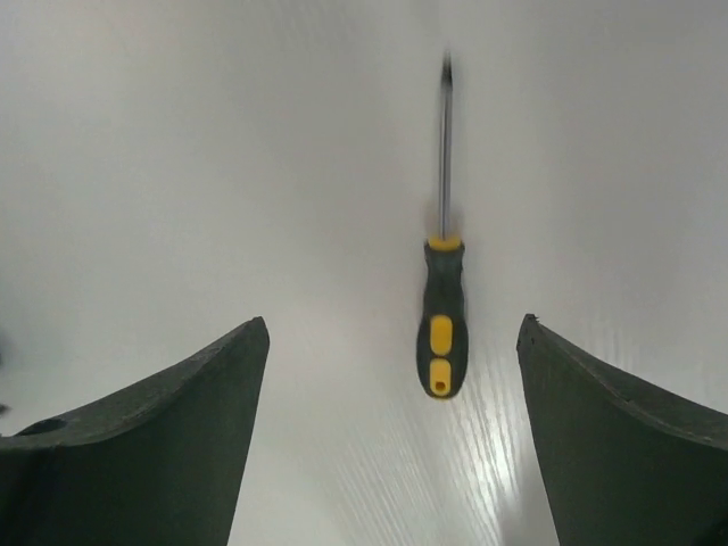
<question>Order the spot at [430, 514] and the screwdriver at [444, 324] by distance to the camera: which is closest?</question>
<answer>The screwdriver at [444, 324].</answer>
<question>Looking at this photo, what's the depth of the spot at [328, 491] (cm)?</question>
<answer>Around 33.5 centimetres.</answer>
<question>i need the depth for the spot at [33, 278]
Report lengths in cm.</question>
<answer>Around 28.7 centimetres.</answer>
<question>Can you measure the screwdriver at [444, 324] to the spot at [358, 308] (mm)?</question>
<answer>Around 48 millimetres.</answer>
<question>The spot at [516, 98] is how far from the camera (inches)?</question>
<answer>Around 7.4 inches.</answer>
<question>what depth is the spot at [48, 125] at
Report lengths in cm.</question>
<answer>Around 23.6 centimetres.</answer>
